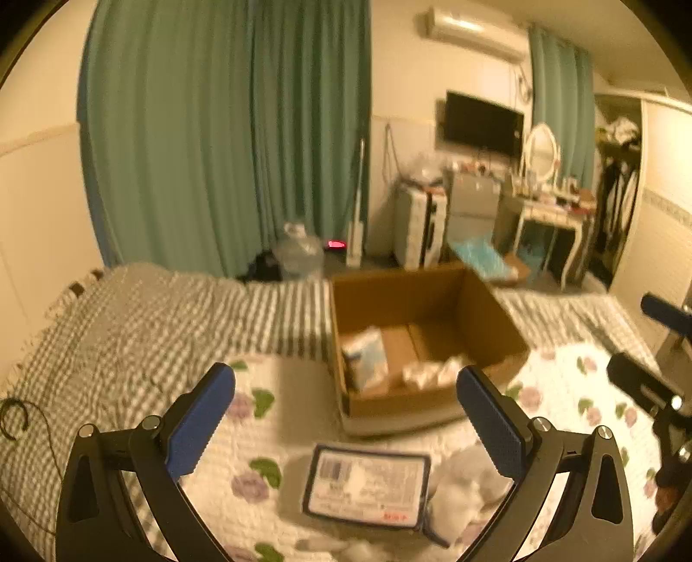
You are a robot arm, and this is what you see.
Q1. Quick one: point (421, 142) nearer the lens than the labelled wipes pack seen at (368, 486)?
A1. no

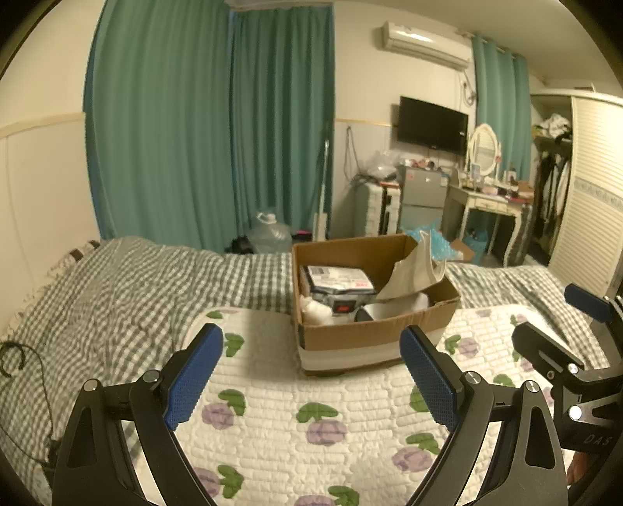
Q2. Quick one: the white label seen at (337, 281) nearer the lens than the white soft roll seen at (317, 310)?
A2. no

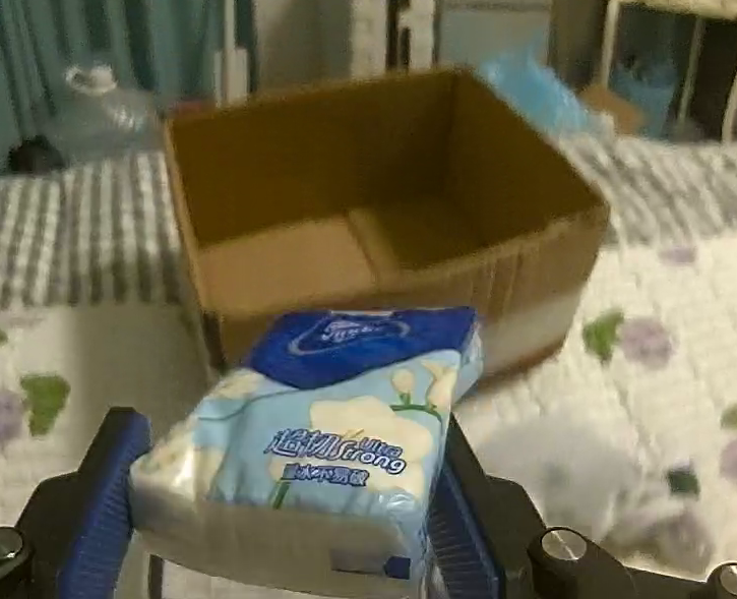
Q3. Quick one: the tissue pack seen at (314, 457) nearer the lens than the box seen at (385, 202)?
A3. yes

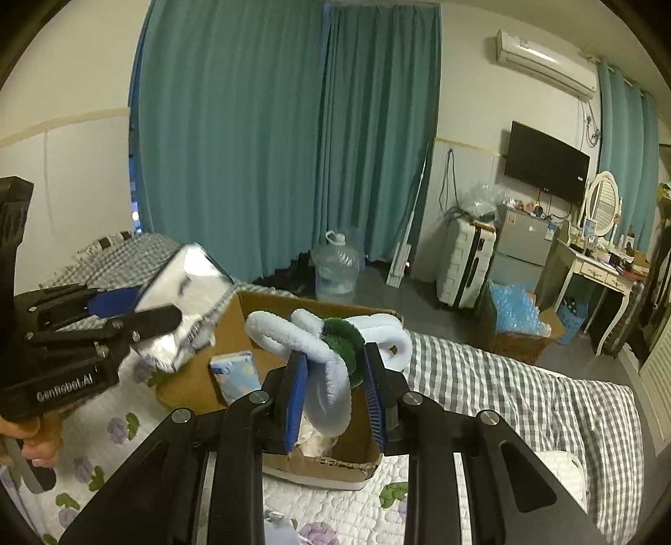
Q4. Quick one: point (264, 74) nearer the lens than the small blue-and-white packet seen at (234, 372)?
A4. no

